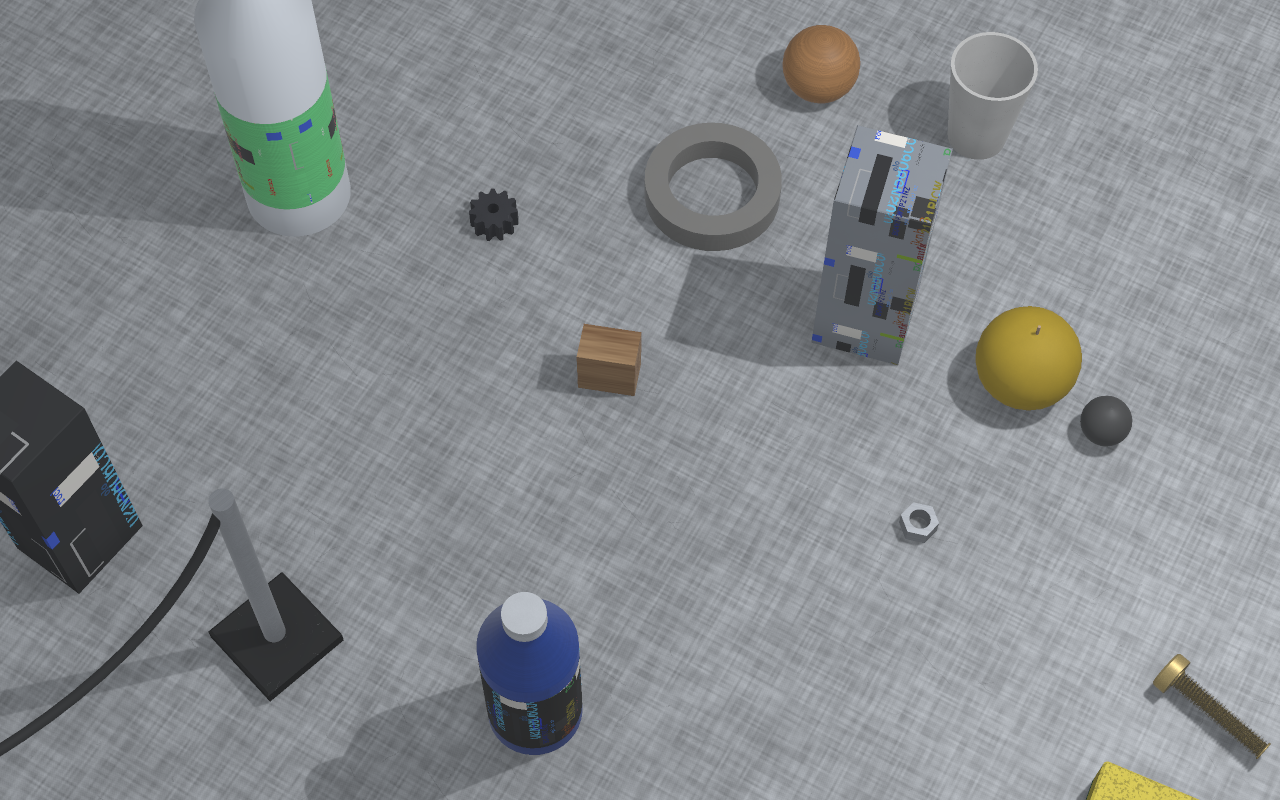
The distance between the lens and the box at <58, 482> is 1.4 metres.
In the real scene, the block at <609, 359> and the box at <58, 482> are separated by 0.4 metres, point to point.
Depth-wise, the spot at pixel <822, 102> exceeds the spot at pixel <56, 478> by 0.3 metres.
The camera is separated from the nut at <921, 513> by 1.5 metres.
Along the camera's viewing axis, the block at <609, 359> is 1.6 metres out.
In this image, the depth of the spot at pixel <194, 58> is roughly 1.8 metres.
